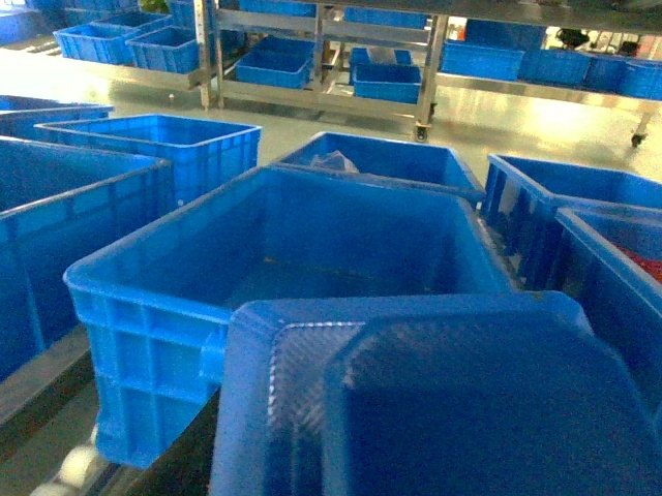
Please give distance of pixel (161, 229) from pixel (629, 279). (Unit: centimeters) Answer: Straight line: 43.6 cm.
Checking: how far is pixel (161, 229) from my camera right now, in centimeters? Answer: Roughly 37.3 cm.
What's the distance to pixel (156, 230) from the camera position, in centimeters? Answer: Estimated at 36.6 cm.
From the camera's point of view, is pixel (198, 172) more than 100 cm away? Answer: No
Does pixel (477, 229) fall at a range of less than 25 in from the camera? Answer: Yes
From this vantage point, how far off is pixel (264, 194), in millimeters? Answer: Somewhere near 651 mm.
